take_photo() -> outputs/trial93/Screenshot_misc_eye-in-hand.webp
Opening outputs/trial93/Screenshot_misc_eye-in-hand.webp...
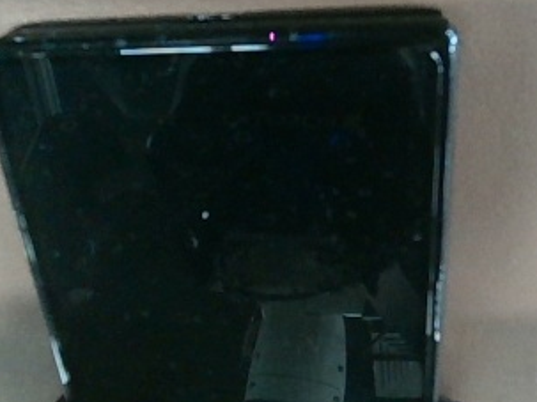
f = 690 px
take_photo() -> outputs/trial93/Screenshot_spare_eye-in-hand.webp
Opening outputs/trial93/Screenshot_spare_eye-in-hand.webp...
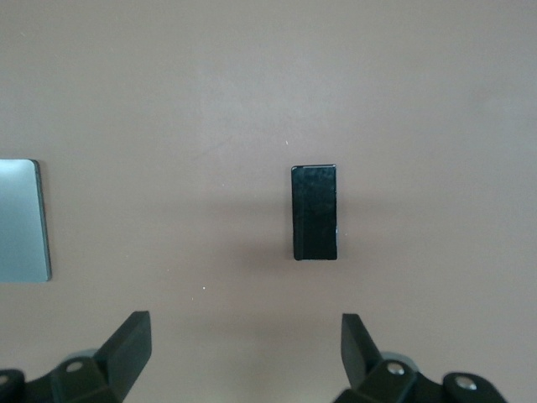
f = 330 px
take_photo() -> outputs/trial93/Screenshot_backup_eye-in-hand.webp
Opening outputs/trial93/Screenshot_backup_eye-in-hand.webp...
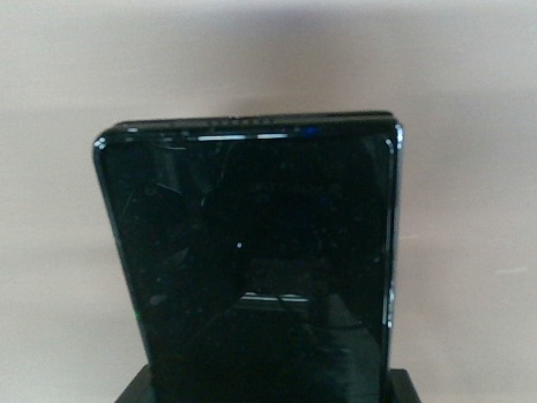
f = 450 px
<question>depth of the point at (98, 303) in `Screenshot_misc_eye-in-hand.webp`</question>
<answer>Estimated at 12.5 centimeters.</answer>
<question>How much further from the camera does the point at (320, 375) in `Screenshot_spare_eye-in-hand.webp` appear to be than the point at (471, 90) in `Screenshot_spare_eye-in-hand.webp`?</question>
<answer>Around 8.1 centimeters, I think.</answer>
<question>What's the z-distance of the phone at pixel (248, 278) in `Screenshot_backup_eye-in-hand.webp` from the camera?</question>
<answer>Approximately 11.9 centimeters.</answer>
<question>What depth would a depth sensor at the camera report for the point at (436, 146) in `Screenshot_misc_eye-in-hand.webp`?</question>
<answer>I'd estimate 10.5 centimeters.</answer>
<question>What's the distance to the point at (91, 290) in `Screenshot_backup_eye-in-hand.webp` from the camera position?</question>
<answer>Somewhere near 22.3 centimeters.</answer>
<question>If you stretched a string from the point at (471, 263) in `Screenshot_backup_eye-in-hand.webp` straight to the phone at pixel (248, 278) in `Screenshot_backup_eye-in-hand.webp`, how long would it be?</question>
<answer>That's roughly 12.4 centimeters.</answer>
